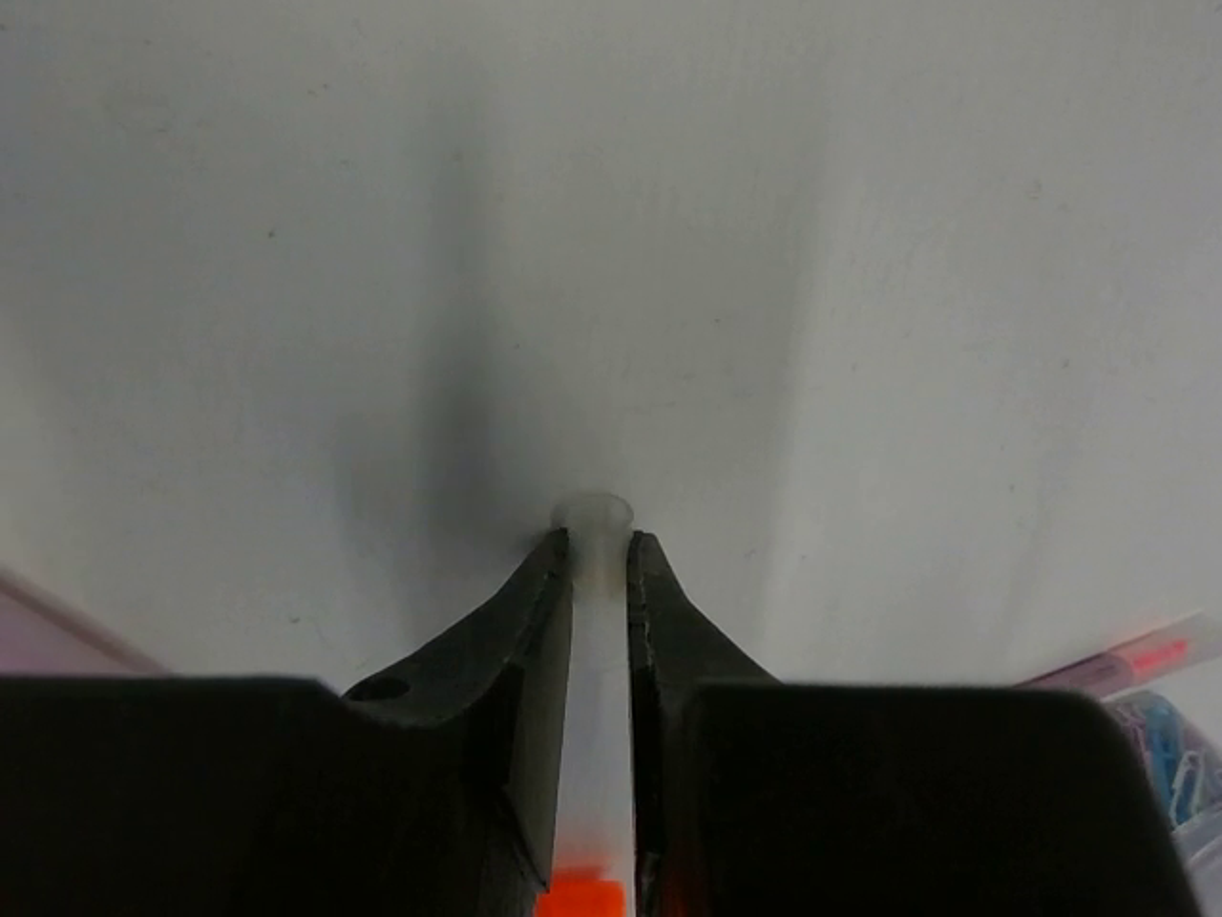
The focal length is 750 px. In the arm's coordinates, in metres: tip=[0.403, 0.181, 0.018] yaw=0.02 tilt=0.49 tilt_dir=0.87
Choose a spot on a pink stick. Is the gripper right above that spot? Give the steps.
Pink stick: pixel (1127, 661)
Spot straight below the gripper: (592, 535)
Error right in the image ≈ 0.184 m
Error up in the image ≈ -0.096 m
Image right, in the arm's axes = (cos(yaw), sin(yaw)) = (cos(0.02), sin(0.02)) = (1.000, 0.020)
Image up, in the arm's axes = (-sin(yaw), cos(yaw)) = (-0.020, 1.000)
Move = error right × image right + error up × image up = 0.184 × (1.000, 0.020) + (-0.096) × (-0.020, 1.000) = (0.186, -0.092) m
Target = tip + move = (0.403, 0.181) + (0.186, -0.092) = (0.589, 0.089) m
Length of the move = √(0.186² + (-0.092)²) = 0.208 m
Lined up (within 0.02 m)? 0.208 ≥ 0.02, so no
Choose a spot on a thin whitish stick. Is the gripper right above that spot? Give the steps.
Thin whitish stick: pixel (596, 631)
Spot straight below the gripper: (592, 535)
Error right in the image ≈ 0.000 m
Error up in the image ≈ -0.027 m
Image right, in the arm's axes = (cos(yaw), sin(yaw)) = (cos(0.02), sin(0.02)) = (1.000, 0.020)
Image up, in the arm's axes = (-sin(yaw), cos(yaw)) = (-0.020, 1.000)
Move = error right × image right + error up × image up = 0.000 × (1.000, 0.020) + (-0.027) × (-0.020, 1.000) = (0.001, -0.027) m
Target = tip + move = (0.403, 0.181) + (0.001, -0.027) = (0.404, 0.154) m
Length of the move = √(0.001² + (-0.027)²) = 0.027 m
Lined up (within 0.02 m)? 0.027 ≥ 0.02, so no
